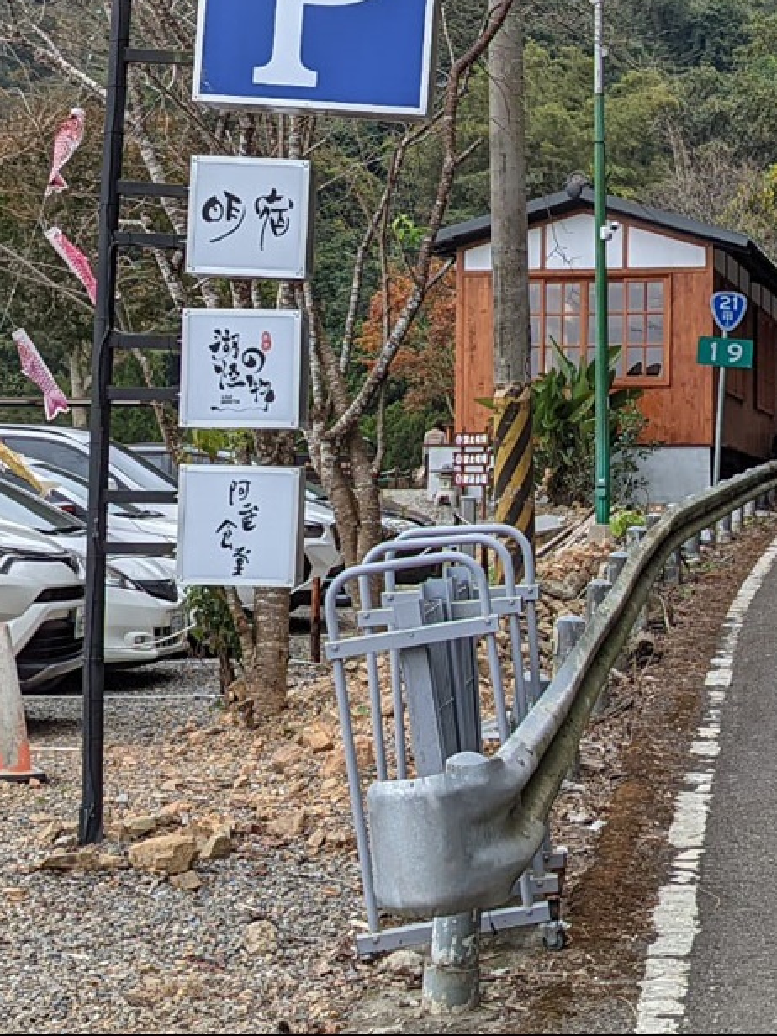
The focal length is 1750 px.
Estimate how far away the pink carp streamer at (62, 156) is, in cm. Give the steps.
Edges: (78, 106), (48, 196)
Actual span: about 37.6 cm
Apparent span = sqrt((78 - 48)^2 + (196 - 106)^2) = 95 px
Depth = focal length * actual span / apparent span = 1750 * 37.6 / 95 = 692.6 cm
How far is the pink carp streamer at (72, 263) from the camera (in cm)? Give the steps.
Edges: (47, 227), (97, 298)
Actual span: about 34.1 cm
Apparent span = sqrt((97 - 47)^2 + (298 - 227)^2) = 87 px
Depth = focal length * actual span / apparent span = 1750 * 34.1 / 87 = 685.9 cm
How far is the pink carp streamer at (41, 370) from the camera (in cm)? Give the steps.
Edges: (15, 329), (61, 415)
Actual span: about 40.2 cm
Apparent span = sqrt((61 - 15)^2 + (415 - 329)^2) = 98 px
Depth = focal length * actual span / apparent span = 1750 * 40.2 / 98 = 717.9 cm
